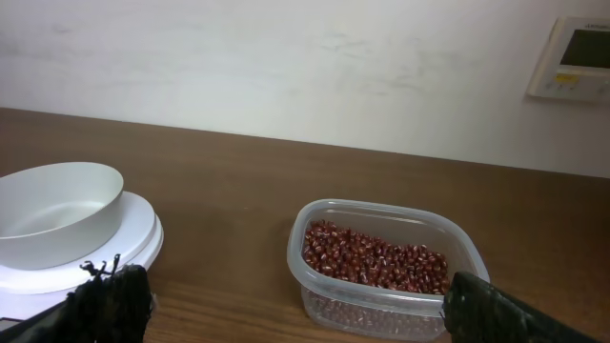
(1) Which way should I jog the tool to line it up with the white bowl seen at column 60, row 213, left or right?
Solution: Left.
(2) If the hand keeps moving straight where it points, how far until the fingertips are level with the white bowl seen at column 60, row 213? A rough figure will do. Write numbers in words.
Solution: Eight inches.
